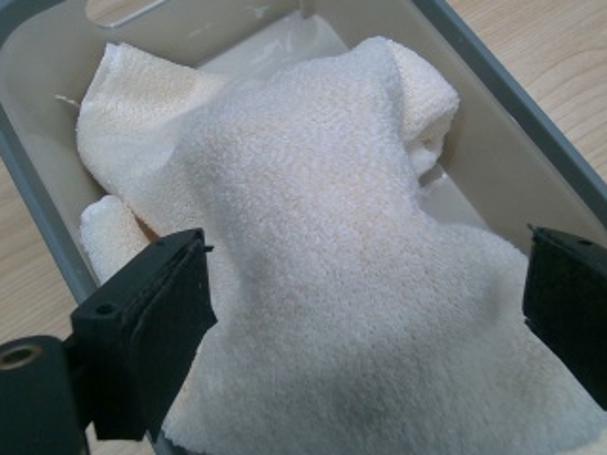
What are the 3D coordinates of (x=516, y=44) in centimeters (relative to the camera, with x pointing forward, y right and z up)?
(27.3, 14.6, 12.5)

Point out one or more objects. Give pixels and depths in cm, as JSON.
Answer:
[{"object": "cream terry towel", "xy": [321, 181], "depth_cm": 11.5}, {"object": "grey plastic basket", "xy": [12, 165], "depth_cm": 17.0}]

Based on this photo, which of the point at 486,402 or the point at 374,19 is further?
the point at 374,19

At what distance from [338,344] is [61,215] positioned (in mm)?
132

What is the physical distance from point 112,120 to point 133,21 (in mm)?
55

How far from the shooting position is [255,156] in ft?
0.423

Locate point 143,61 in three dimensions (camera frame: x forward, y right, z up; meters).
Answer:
(0.235, -0.089, 0.093)

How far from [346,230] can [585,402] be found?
7.5cm

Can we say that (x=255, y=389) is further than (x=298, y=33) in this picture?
No

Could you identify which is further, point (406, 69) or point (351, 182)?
point (406, 69)

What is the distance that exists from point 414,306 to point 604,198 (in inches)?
4.26

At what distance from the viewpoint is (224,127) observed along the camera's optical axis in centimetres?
14.2

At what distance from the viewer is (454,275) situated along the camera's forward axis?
0.332ft

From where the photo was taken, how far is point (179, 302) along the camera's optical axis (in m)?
0.082

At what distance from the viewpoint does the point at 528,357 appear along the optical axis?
10.3cm

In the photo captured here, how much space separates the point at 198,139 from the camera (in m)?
0.150

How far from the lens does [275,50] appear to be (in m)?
0.275

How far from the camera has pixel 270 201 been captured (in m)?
0.119
